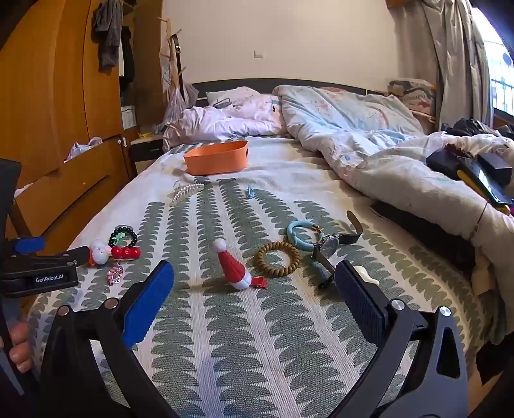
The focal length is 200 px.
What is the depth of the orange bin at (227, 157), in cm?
59.7
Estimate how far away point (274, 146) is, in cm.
84.6
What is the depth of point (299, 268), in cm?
24.5
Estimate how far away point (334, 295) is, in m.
0.20
